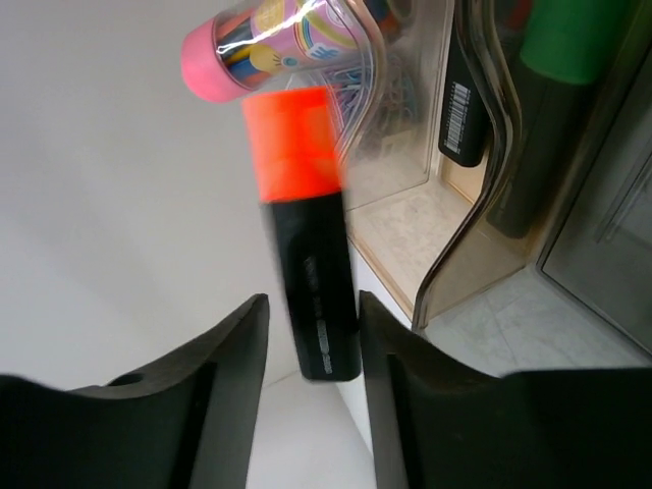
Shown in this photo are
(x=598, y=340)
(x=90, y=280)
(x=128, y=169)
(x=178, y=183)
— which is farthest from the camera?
(x=90, y=280)

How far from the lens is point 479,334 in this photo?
164 mm

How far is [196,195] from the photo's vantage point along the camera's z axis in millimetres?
436

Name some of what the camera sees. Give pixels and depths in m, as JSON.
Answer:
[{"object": "orange-ended highlighter", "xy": [309, 275], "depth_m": 0.124}, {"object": "barcode label", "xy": [464, 112], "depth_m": 0.164}, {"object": "smoky-grey organiser", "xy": [479, 255], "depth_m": 0.169}, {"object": "green-ended highlighter", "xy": [560, 92], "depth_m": 0.119}, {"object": "pink-topped jar", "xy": [275, 41], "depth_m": 0.185}]

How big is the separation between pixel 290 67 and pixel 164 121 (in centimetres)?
20.2

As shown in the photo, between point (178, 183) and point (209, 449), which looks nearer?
point (209, 449)

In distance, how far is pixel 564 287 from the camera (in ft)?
0.550

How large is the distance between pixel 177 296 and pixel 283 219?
1.614ft

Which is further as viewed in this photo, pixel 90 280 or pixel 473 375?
pixel 90 280

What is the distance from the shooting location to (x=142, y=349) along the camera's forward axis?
62.3cm

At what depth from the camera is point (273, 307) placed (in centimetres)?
73.9

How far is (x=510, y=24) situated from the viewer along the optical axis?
12.3 centimetres

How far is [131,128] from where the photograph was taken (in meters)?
0.345

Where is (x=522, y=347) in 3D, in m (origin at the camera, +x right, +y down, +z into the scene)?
(0.076, 0.040, 0.158)

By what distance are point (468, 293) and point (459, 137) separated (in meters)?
0.068

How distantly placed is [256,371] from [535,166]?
117 millimetres

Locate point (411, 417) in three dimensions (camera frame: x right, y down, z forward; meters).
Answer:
(0.011, 0.022, 0.053)

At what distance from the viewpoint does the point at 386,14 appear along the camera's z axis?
0.520 ft
